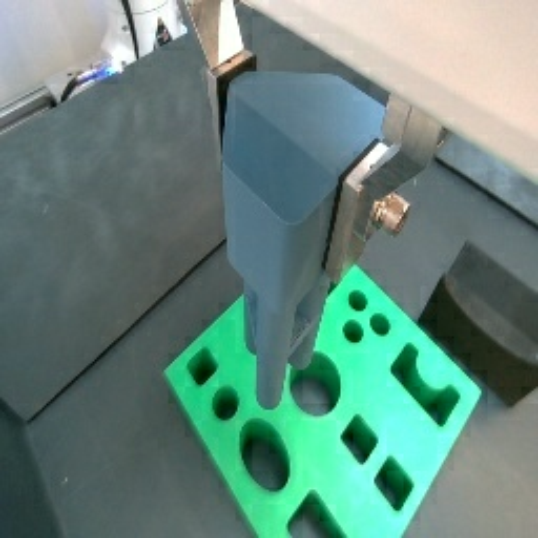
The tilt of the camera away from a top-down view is 37 degrees.
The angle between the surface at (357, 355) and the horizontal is 1 degree.
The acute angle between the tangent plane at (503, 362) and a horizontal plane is 90 degrees.
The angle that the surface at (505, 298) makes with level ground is 48 degrees.
